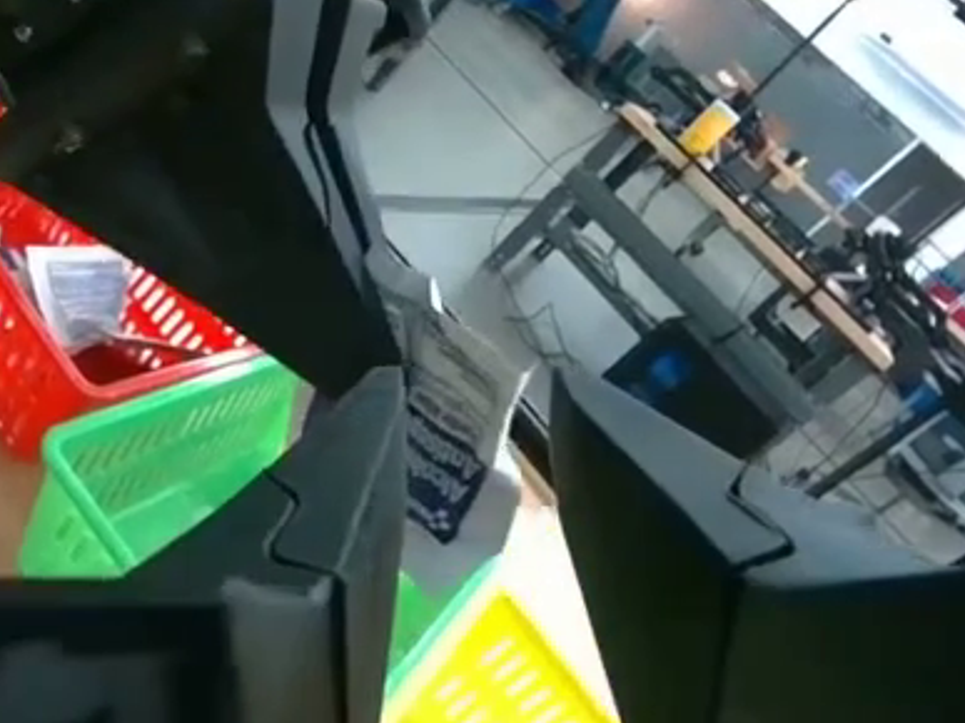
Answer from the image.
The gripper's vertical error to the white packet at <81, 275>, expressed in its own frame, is 6.3 centimeters down.
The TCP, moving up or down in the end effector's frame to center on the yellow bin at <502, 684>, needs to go 19.2 centimeters down.
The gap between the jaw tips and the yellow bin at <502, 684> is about 23.2 centimeters.
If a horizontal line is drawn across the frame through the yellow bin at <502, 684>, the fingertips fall above it.
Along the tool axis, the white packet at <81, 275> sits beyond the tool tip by 21.3 centimeters.
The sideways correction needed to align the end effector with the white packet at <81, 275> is 14.9 centimeters left.
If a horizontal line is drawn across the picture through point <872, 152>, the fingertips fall below it.
